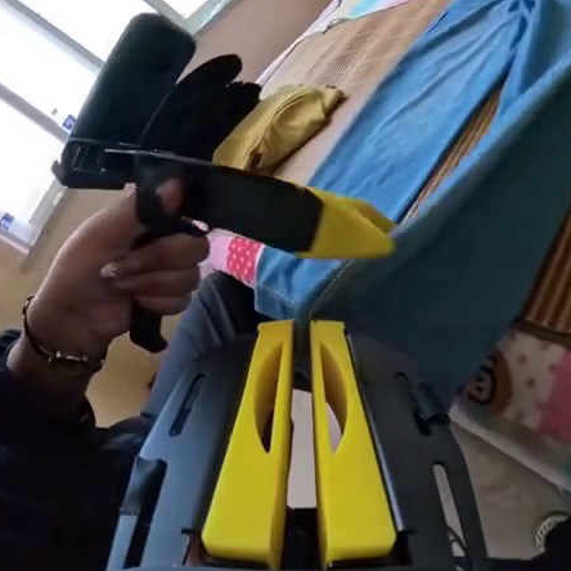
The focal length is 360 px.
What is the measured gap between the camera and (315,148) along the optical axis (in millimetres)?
603

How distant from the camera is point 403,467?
6.7 centimetres

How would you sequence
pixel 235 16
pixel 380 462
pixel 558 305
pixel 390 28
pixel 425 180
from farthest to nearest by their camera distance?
pixel 235 16, pixel 390 28, pixel 425 180, pixel 558 305, pixel 380 462

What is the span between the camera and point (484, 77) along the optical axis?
40.4cm

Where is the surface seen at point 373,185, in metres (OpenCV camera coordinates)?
(0.109, -0.126, 0.438)

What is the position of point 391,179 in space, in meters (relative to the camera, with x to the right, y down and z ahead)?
(0.127, -0.131, 0.421)

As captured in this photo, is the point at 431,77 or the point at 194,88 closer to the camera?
the point at 431,77

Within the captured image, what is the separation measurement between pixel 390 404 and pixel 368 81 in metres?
0.69

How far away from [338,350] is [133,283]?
0.14 metres

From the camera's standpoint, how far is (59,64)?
1.25 metres

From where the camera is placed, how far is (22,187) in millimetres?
1263

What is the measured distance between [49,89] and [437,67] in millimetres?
1537

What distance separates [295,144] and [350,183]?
0.22 m

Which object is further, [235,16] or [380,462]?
[235,16]

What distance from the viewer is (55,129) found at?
126.5cm

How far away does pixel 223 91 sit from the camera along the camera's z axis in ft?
2.66

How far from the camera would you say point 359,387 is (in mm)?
91

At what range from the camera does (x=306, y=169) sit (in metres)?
0.58

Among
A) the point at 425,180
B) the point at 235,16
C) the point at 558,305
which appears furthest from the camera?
the point at 235,16

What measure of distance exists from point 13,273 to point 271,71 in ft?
3.99

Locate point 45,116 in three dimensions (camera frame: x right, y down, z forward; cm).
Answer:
(-99.3, -73.5, 124.5)

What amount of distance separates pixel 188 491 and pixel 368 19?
111.4 cm

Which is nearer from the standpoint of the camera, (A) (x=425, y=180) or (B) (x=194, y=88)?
(A) (x=425, y=180)
